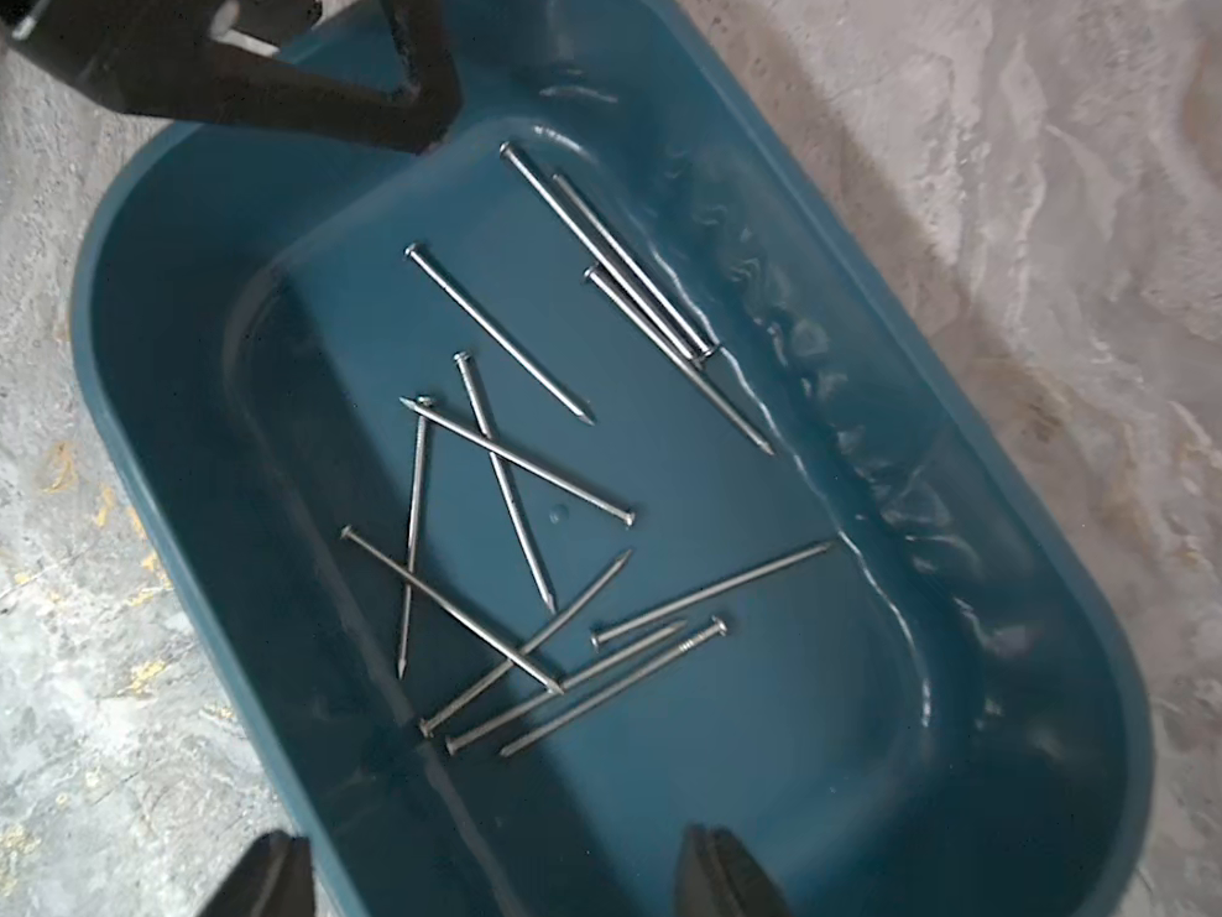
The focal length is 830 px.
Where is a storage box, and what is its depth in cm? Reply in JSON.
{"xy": [777, 786], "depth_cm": 22.6}
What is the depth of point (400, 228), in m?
0.261
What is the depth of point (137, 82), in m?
0.128
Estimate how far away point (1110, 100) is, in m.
0.260
